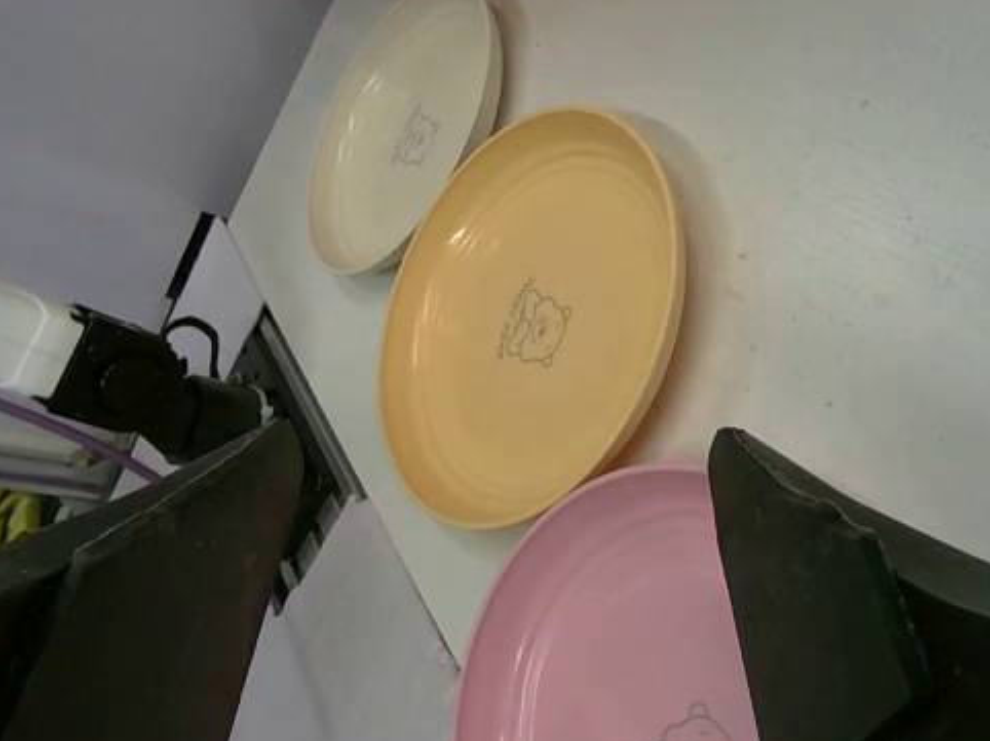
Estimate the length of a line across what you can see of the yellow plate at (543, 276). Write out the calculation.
True size: about 19.3 cm
Edge pixels: (458, 523), (607, 113)
Apparent size = sqrt((607 - 458)^2 + (523 - 113)^2) = 436 px
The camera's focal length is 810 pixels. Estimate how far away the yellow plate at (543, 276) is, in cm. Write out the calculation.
Distance = focal length * true size / apparent size = 810 * 19.3 / 436 = 35.9 cm
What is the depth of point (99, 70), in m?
0.691
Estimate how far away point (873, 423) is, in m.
0.256
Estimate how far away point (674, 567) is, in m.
0.289
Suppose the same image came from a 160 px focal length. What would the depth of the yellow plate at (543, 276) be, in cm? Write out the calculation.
Distance = focal length * true size / apparent size = 160 * 19.3 / 436 = 7.1 cm
